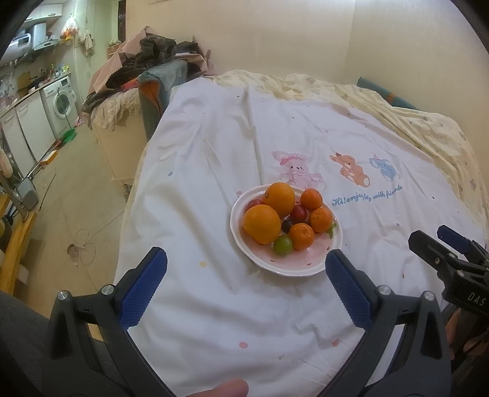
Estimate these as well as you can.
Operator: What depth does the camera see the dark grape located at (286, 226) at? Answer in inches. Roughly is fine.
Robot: 13 in
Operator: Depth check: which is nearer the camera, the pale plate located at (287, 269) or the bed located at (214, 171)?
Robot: the pale plate
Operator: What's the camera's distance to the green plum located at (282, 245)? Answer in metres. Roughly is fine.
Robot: 0.28 m
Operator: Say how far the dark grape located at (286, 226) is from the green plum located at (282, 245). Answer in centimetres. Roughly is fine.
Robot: 5 cm
